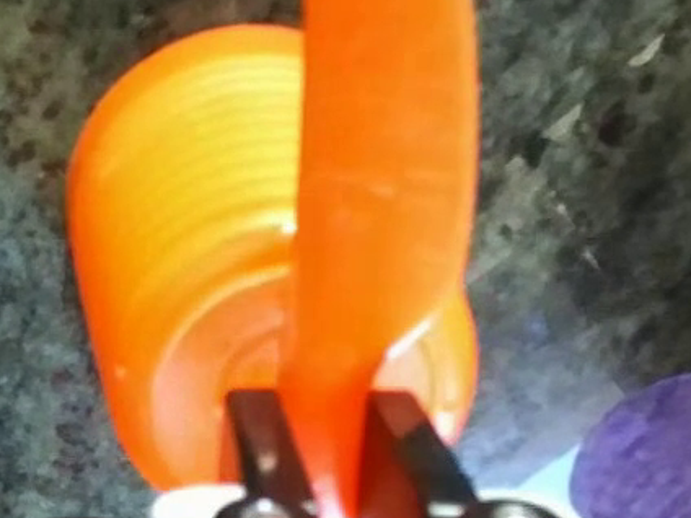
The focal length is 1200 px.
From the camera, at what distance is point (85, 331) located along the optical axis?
26.5 cm

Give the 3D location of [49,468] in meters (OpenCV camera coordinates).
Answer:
(-0.070, 0.050, 0.277)

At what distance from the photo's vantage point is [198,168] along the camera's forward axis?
0.647 feet

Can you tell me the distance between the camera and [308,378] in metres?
0.17

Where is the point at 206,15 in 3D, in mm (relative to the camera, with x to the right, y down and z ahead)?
(-28, -49, 242)

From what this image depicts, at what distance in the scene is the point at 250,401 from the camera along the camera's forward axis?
16.2 centimetres

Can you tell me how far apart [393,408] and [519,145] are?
0.12 m

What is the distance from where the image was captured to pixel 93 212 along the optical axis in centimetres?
21.8

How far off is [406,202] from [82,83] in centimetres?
10.8

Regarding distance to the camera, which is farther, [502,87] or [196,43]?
[502,87]

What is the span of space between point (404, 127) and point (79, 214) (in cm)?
9.5

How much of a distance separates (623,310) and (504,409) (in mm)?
34

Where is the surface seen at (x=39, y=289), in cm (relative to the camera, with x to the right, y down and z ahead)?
(-6.7, 0.6, 25.9)

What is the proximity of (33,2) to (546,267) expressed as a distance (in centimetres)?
12.5

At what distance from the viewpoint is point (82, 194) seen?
22.9 cm

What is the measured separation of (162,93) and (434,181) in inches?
3.33

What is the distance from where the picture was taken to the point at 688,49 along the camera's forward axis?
0.26 m

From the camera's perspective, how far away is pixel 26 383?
0.877 feet

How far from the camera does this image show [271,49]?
23.3 cm
